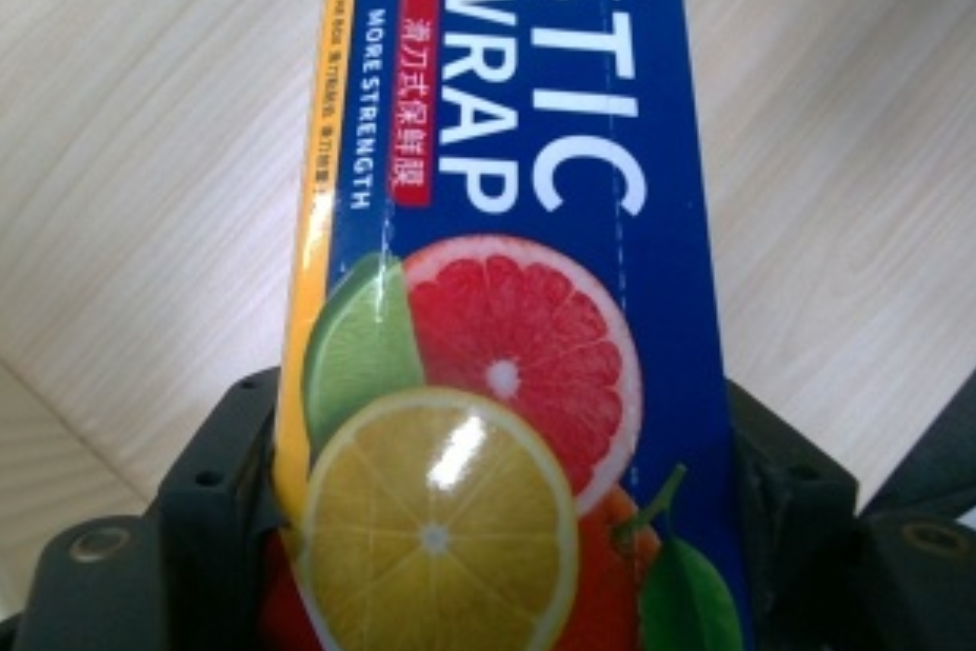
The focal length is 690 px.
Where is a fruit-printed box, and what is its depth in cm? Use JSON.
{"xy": [506, 602], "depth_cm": 7.5}
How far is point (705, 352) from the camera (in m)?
0.085
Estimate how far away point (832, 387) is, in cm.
30.5
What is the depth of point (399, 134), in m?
0.092
